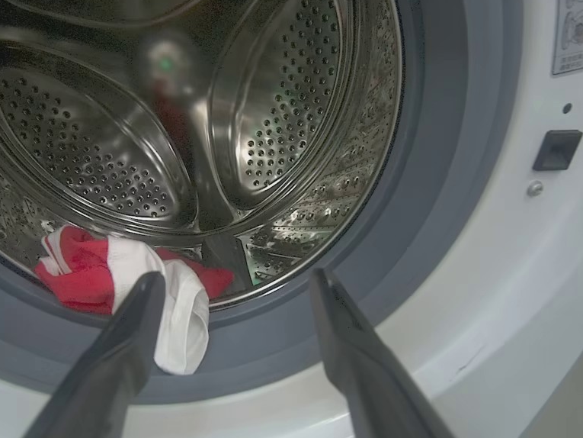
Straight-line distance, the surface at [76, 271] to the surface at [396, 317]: 21.2 centimetres.
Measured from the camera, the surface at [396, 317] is 24.8 centimetres away.
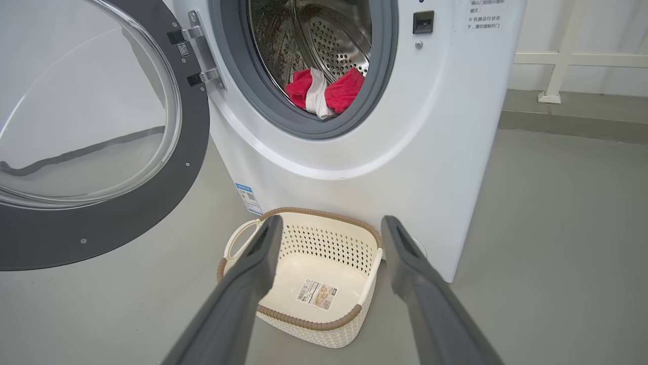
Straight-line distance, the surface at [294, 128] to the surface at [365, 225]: 23.1 centimetres.
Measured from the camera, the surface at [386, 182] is 40.7 centimetres away.
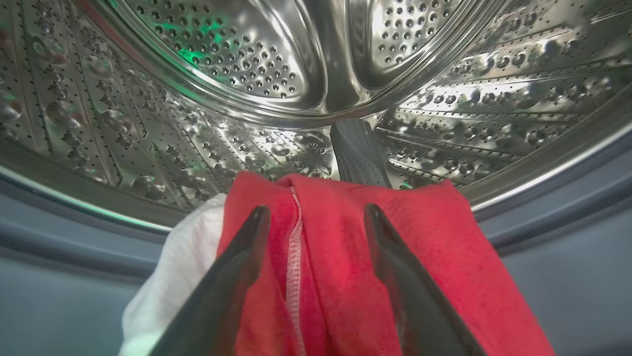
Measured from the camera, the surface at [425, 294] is 6.4 centimetres away.
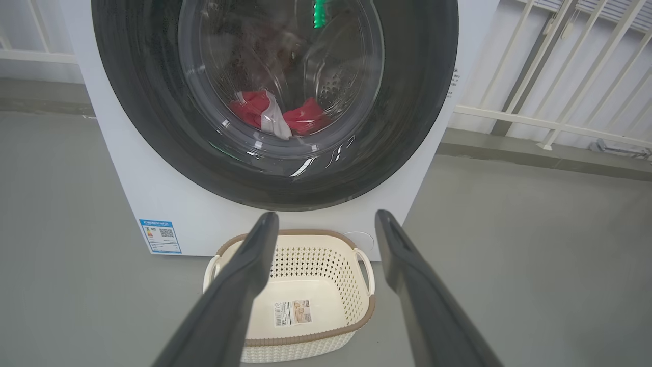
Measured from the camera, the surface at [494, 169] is 116.8 centimetres away.
